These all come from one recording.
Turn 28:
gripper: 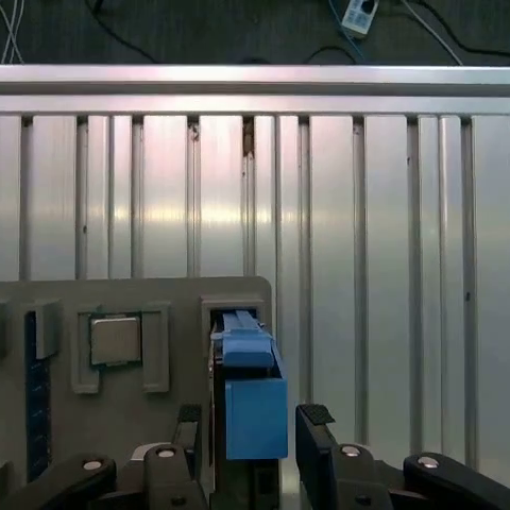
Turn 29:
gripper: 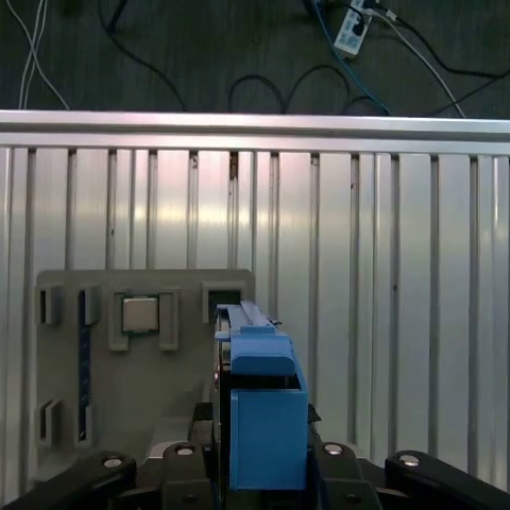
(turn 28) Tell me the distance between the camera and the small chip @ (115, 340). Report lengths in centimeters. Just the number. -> 28.1
